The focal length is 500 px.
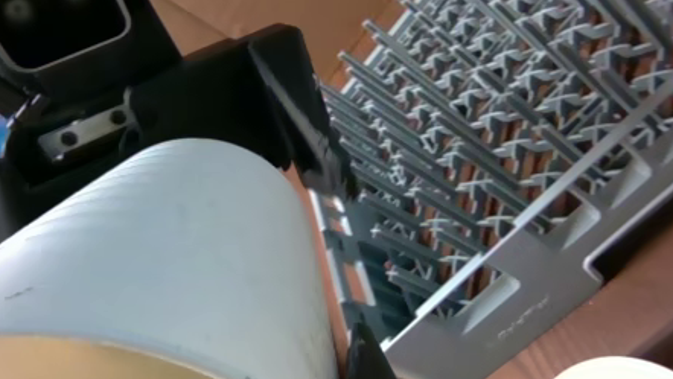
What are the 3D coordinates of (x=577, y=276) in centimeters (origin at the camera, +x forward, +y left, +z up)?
(34.8, -16.9, -6.1)

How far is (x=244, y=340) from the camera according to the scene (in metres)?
0.071

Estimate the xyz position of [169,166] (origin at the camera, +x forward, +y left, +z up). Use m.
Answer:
(0.114, 0.039, 0.005)

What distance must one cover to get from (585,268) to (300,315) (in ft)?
1.029

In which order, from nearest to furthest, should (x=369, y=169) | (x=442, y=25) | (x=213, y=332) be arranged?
1. (x=213, y=332)
2. (x=369, y=169)
3. (x=442, y=25)

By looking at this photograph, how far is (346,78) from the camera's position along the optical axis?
863mm

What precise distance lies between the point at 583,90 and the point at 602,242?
0.170 meters

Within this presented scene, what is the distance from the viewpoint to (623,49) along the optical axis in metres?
0.407

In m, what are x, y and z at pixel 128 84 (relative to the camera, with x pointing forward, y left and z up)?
(0.181, 0.077, 0.039)

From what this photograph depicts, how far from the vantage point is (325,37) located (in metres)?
0.868

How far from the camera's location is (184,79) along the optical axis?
0.179 meters

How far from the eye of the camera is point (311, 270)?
0.114m

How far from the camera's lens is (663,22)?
392 millimetres

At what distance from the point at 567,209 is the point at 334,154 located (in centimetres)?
21.7

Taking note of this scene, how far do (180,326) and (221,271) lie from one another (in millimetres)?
17

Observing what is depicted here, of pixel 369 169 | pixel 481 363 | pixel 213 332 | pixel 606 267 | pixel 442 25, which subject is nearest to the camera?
pixel 213 332

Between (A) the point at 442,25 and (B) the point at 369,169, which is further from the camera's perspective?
(A) the point at 442,25

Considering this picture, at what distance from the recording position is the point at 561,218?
0.323m

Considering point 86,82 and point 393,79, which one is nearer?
point 86,82

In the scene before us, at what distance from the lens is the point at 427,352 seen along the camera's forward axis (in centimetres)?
37.1

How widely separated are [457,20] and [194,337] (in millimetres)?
635

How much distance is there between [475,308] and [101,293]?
0.325m

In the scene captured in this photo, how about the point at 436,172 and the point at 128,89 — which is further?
the point at 436,172
